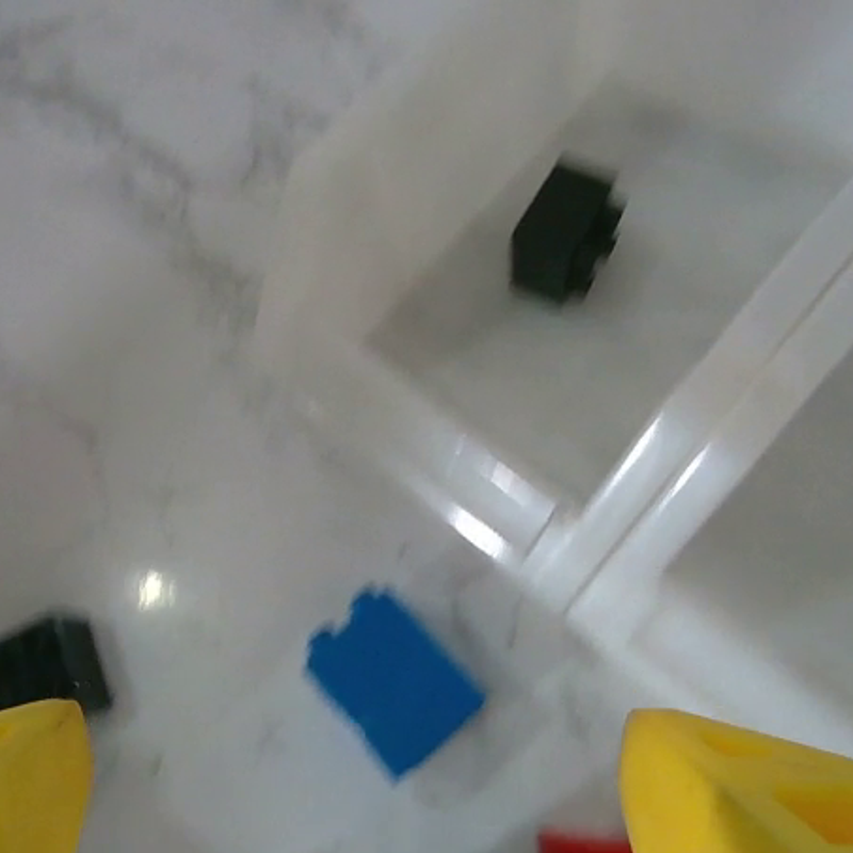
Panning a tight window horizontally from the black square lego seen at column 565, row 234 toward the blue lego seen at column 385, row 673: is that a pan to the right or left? left
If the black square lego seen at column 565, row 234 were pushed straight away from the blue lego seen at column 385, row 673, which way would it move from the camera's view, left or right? right
